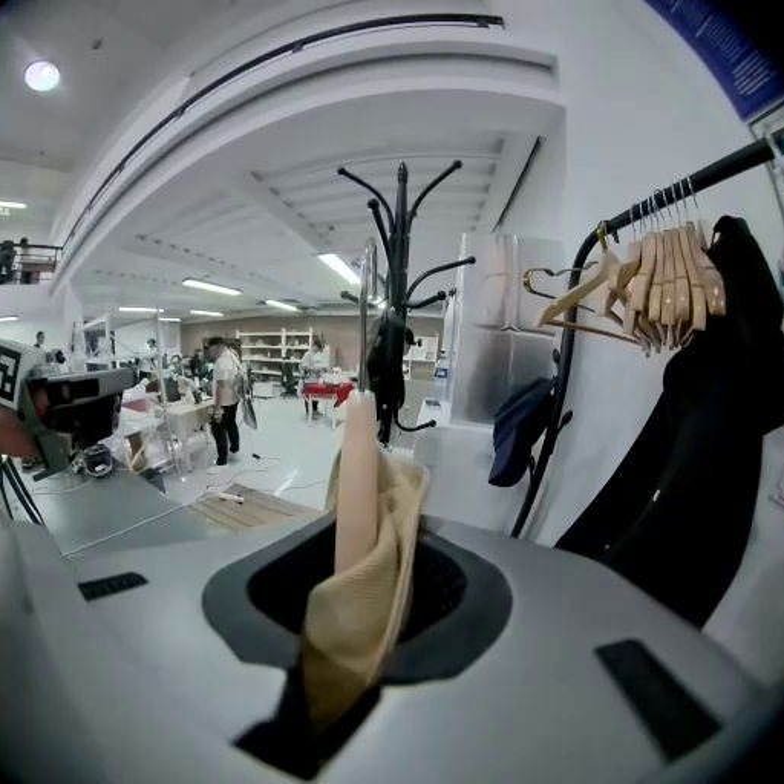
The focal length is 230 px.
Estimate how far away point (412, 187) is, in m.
1.543
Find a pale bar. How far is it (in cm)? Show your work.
Pixel: (356, 460)
Endpoints: (339, 482), (378, 483)
Size in pixels = sqrt((378 - 339)^2 + (483 - 482)^2) = 39 px
Real size: about 1.4 cm
Depth = focal length * real size / size in pixels = 230 * 1.4 / 39 = 8.3 cm
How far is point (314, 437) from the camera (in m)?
3.639
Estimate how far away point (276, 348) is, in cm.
467.6
